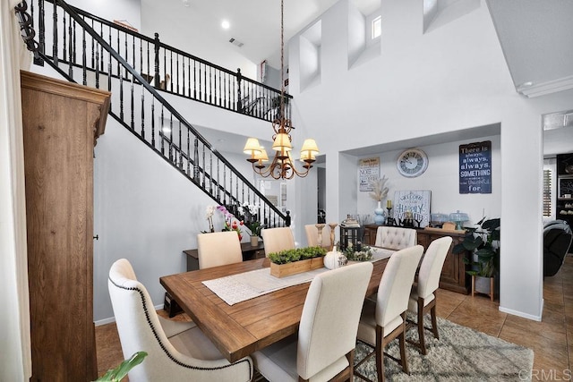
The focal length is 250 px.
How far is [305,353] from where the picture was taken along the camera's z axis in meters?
1.17

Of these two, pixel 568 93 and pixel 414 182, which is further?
pixel 414 182

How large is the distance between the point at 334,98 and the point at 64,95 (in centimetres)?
432

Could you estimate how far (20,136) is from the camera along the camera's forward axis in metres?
1.04

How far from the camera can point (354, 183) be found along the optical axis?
5.13 m

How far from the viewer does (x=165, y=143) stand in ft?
14.4

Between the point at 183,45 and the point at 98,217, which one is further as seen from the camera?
the point at 183,45

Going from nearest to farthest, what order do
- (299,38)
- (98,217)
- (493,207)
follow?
1. (98,217)
2. (493,207)
3. (299,38)

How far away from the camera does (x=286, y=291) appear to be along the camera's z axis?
1.63m

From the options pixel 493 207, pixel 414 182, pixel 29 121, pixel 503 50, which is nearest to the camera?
pixel 29 121

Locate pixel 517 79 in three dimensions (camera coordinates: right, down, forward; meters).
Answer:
(2.29, -1.11, 2.43)

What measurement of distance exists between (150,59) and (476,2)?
6652mm

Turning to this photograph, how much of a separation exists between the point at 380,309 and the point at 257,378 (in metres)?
1.10

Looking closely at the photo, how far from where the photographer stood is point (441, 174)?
13.7 feet

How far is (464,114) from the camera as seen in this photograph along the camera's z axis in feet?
10.7

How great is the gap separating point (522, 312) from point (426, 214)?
179 centimetres

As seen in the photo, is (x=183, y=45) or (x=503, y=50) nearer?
(x=503, y=50)

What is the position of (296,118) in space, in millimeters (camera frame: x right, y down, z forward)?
(240, -1688, 5719)

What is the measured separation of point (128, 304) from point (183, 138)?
16.0 ft

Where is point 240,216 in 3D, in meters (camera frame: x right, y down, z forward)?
(-0.67, 0.38, 3.58)

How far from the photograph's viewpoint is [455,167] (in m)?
4.03

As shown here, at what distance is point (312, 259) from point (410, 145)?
3.08 metres

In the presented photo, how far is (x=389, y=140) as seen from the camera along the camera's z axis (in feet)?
13.0
